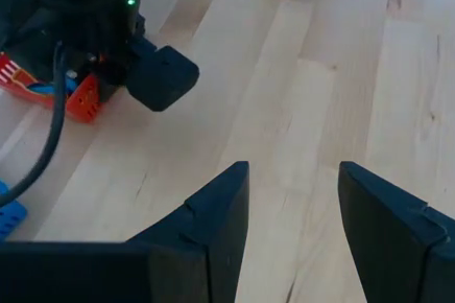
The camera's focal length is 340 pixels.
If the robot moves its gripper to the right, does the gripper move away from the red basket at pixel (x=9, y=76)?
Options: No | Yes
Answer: Yes
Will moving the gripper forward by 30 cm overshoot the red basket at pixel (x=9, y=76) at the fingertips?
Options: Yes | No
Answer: Yes
